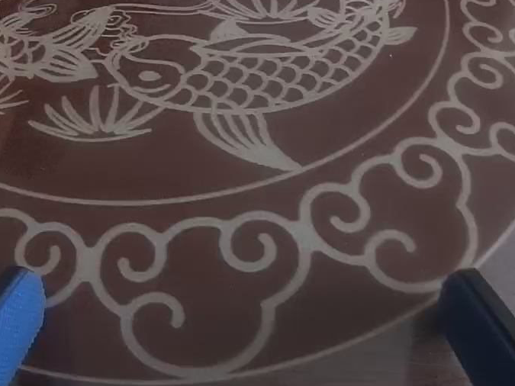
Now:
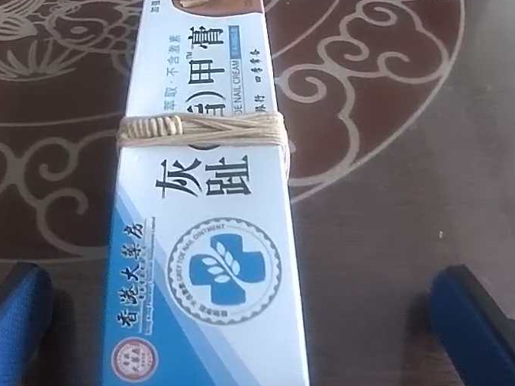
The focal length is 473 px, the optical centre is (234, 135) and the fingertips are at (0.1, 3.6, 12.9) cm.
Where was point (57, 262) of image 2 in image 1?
[152, 384]
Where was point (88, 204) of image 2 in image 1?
[184, 316]
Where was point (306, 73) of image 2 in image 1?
[419, 149]
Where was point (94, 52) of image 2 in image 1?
[172, 108]
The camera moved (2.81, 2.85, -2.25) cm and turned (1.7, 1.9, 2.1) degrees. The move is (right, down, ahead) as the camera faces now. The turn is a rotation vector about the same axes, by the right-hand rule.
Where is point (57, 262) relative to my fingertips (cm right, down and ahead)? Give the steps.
In image 1: (152, 384)
Lens distortion: too large to triangulate
Estimated depth ≈ 12.1 cm
Right of the camera ≈ -4.9 cm
Down from the camera ≈ 3.5 cm
Offset = (right, down, depth) − fingertips = (-4.9, 3.5, 12.1) − (0.1, 3.6, 12.9) = (-5.0, -0.1, -0.8) cm
Between the fingers? no
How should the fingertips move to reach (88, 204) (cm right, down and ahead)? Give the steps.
In image 1: (184, 316)
Lens distortion: noticeable, but triangulation still works here
Without the rotation = (184, 316) rotated by (-1.7, -1.9, -2.1) degrees = (174, 335)
Disparity in y = 335 − 204 = 131 px
Pixels from centre = 335 − 135 = 200 px
Depth = (focal length × move down − pixels from centre × move ahead) ÷ disparity = (473 × 2.85 − 200 × (-2.25)) ÷ 131 = (1348.05 − (-450)) ÷ 131 = 1798.05 ÷ 131 = 13.7 cm
Right of the camera ≈ -4.4 cm
Down from the camera ≈ 2.1 cm
Offset = (right, down, depth) − fingertips = (-4.4, 2.1, 13.7) − (0.1, 3.6, 12.9) = (-4.5, -1.5, 0.8) cm
Between the fingers? maybe
